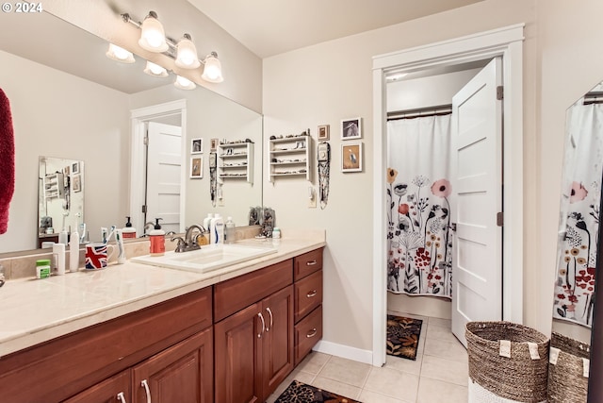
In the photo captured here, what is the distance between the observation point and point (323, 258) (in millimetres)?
2361

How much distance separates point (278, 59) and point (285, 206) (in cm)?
129

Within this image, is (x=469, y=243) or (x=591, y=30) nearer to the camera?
(x=591, y=30)

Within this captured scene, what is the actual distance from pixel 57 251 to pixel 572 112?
2.31 meters

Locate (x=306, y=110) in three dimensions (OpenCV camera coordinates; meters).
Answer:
(0.04, -0.75, 2.44)

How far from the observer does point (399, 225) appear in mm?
3191

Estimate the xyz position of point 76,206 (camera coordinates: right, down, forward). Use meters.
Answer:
(-1.07, 0.02, 1.40)

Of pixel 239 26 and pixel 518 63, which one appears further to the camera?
pixel 239 26

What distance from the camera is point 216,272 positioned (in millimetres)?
1294

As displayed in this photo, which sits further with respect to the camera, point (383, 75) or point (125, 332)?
point (383, 75)

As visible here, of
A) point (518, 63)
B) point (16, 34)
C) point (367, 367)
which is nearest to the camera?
point (16, 34)

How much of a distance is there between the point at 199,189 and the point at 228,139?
1.62ft

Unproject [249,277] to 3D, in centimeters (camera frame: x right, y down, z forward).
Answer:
(-27, 39, 150)

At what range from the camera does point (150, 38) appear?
157 centimetres

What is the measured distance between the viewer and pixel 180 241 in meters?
1.76

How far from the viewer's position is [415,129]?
314 centimetres

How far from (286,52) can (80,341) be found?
2447 millimetres

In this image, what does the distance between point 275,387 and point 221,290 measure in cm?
83

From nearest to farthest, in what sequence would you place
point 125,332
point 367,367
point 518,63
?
point 125,332 → point 518,63 → point 367,367

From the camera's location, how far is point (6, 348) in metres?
0.67

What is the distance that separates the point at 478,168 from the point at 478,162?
44 millimetres

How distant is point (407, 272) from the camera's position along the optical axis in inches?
124

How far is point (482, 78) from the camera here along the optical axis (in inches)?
84.9
